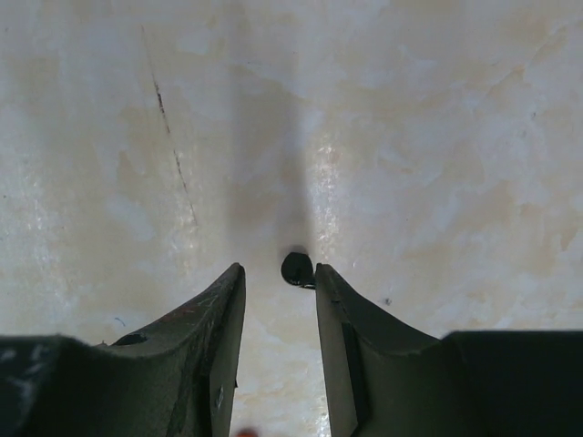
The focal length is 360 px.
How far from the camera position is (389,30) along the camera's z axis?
5.80 inches

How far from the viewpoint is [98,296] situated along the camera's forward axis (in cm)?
17.6

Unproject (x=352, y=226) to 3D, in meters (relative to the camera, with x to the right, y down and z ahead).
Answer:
(0.030, 0.002, 0.176)

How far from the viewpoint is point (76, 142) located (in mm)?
151

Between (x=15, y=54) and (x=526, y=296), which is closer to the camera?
(x=15, y=54)

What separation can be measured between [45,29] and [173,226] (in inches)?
3.60

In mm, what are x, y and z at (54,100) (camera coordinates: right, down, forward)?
(-97, -50, 145)

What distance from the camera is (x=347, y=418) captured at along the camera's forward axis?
0.256 ft

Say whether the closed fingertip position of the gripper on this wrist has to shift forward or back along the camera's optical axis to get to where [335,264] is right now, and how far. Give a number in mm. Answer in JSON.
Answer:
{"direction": "forward", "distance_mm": 33}

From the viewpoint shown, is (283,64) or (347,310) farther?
(283,64)

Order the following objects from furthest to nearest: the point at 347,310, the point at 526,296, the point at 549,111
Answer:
the point at 526,296, the point at 549,111, the point at 347,310

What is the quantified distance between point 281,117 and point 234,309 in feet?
0.278

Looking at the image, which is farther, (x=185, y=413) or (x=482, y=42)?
(x=482, y=42)

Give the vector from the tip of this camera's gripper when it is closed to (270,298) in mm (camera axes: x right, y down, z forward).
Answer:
(-7, 20, 36)

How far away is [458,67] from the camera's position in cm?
15.5

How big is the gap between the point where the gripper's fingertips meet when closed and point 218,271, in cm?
4.4

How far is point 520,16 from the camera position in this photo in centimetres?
15.0

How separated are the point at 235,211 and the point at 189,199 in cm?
2.2

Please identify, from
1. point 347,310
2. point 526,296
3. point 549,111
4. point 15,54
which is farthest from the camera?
point 526,296

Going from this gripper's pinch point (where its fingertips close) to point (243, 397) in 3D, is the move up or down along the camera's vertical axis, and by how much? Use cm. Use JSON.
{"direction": "down", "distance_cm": 8.2}

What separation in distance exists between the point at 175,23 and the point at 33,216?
0.106m

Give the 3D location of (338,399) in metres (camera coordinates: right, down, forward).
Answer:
(0.012, 0.045, 0.090)

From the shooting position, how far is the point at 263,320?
7.46 inches

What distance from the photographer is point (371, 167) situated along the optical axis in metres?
0.166

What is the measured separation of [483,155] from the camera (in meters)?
0.169

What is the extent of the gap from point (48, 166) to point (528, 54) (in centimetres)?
21.6

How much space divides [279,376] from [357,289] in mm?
69
